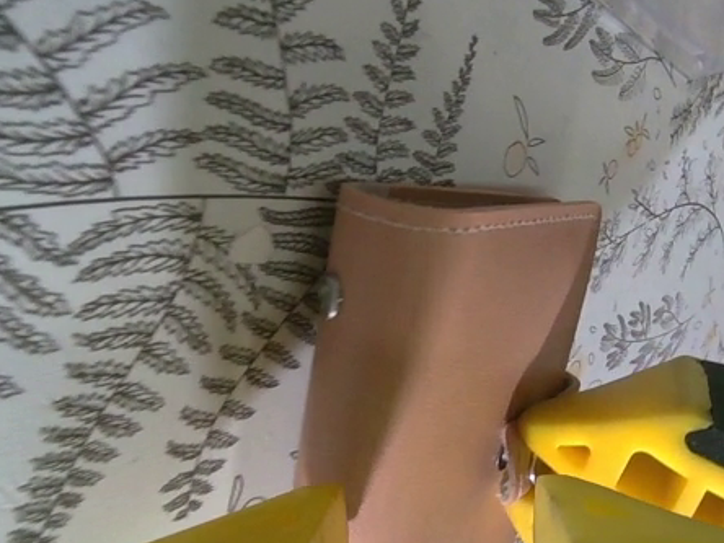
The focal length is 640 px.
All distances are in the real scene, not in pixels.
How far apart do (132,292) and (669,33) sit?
158 millimetres

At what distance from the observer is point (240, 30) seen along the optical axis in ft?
0.272

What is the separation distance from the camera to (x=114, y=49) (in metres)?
0.073

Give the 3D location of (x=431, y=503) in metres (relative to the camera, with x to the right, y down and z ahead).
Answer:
(0.012, 0.041, 0.113)

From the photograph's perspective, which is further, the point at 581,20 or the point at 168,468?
the point at 581,20

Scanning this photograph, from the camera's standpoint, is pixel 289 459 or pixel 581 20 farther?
pixel 581 20

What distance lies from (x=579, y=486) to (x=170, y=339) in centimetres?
5.9

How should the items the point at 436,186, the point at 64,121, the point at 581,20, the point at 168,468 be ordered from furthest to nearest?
the point at 581,20, the point at 436,186, the point at 168,468, the point at 64,121

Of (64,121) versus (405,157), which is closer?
(64,121)

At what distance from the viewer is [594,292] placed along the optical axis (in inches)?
7.44

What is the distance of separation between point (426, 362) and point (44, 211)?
0.179 feet

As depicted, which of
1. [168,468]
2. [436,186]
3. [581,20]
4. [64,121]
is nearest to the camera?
[64,121]

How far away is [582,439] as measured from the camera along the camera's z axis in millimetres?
115

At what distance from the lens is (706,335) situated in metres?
0.314

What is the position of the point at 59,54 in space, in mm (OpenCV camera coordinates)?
(-31, -23, 69)

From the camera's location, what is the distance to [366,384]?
96 mm

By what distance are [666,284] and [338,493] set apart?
0.647 ft

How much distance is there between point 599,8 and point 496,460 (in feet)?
0.346

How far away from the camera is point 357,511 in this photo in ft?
0.326

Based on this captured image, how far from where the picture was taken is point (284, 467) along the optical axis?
0.367 feet

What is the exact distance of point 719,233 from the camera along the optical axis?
0.277 meters

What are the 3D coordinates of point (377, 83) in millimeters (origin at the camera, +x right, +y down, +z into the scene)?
(3, -30, 102)
